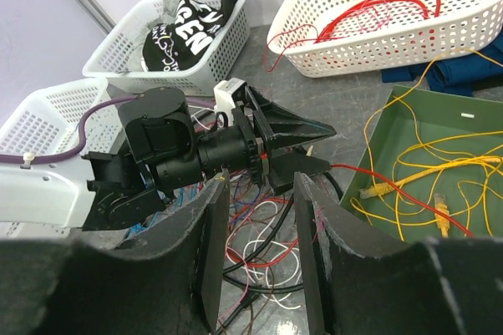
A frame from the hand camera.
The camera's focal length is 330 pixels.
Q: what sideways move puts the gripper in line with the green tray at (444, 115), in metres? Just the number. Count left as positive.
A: -0.234
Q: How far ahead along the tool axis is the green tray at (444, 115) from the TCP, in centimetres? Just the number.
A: 20.8
